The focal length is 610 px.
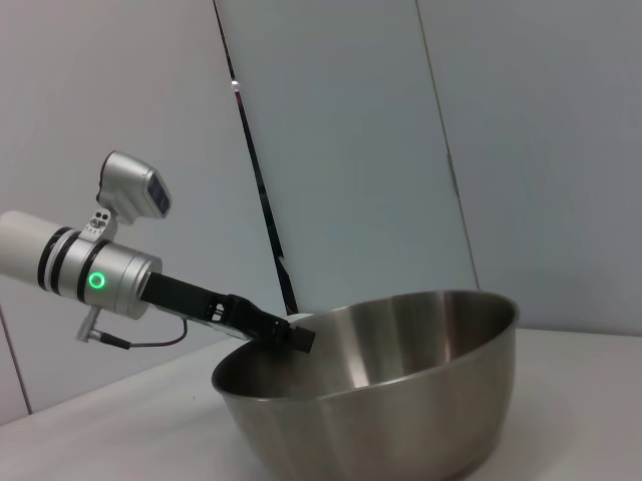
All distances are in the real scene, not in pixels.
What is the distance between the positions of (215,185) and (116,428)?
1.402ft

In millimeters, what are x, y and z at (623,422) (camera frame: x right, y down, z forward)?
(202, 124, 419)

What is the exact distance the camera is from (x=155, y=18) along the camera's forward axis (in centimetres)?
92.3

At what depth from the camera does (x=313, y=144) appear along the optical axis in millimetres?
876

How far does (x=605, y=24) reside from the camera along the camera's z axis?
1.695 feet

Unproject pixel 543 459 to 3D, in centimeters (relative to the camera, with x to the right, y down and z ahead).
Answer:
(13.9, 14.0, 39.5)

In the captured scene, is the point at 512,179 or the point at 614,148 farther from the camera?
the point at 512,179

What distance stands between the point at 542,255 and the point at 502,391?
0.893ft

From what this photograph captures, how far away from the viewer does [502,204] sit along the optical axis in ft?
2.114

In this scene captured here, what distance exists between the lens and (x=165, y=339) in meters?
0.902

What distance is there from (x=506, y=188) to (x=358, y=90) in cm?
24.4

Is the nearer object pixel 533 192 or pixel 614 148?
pixel 614 148

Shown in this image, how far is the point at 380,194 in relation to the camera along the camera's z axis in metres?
0.790

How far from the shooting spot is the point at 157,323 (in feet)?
2.944

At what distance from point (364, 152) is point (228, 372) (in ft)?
1.342

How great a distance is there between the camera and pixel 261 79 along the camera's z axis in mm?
938

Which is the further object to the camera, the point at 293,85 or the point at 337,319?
the point at 293,85
